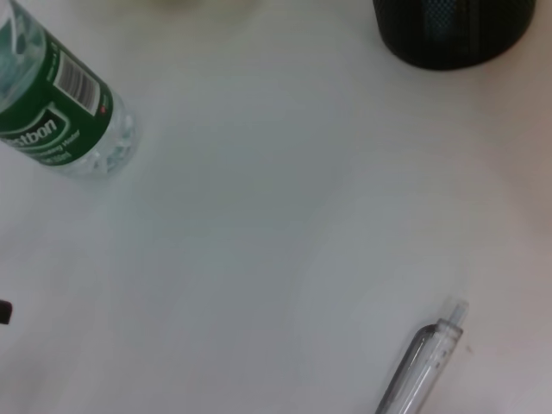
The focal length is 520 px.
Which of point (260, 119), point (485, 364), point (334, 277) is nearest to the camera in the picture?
point (485, 364)

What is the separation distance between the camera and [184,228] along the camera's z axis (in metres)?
0.29

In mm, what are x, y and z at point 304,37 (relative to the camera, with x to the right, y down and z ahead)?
(13, -100, 306)

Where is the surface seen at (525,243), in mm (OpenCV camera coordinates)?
(105, 15, 226)

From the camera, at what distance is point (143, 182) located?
1.005 feet

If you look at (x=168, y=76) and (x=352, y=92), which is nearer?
(x=352, y=92)

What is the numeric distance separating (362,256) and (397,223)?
0.074ft

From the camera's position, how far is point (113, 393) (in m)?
0.26

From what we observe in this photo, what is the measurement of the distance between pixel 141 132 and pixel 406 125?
0.16 meters

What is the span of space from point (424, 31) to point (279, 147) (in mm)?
92

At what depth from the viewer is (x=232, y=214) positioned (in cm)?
27.9

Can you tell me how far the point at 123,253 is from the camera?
0.29 metres

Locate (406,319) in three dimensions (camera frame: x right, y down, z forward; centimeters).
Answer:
(5.5, 4.9, 23.1)

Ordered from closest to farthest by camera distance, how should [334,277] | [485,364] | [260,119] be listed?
[485,364]
[334,277]
[260,119]

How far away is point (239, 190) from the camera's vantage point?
283 millimetres

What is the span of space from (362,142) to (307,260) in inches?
2.66

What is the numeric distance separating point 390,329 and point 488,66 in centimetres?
13.9

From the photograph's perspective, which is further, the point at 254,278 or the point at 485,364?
the point at 254,278

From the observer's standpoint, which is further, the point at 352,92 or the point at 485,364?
the point at 352,92

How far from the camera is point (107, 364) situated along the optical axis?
0.889 feet

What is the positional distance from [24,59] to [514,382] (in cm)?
25.1

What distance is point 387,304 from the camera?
9.28 inches

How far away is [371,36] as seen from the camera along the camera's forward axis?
29.1 cm
